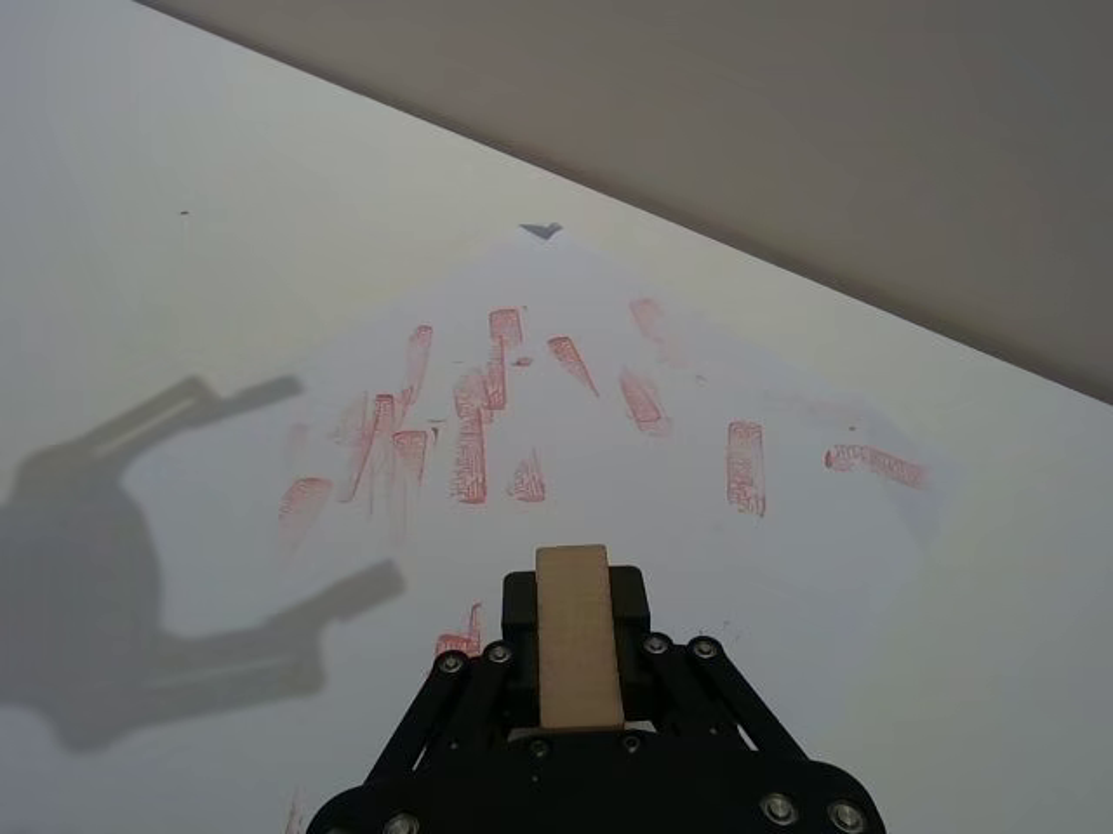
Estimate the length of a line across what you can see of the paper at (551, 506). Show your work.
Physical span ≈ 26.2 cm
Endpoints: (163, 566), (924, 449)
Apparent span = √((924 - 163)² + (566 - 449)²) = 770 px
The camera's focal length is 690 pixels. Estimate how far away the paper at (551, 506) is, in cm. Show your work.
Depth = focal length × physical span / apparent span = 690 × 26.2 / 770 = 23.5 cm
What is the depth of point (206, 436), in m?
0.229
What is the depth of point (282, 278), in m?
0.282
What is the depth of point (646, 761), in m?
0.108
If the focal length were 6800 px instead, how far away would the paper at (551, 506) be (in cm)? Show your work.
Depth = focal length × physical span / apparent span = 6800 × 26.2 / 770 = 231.4 cm
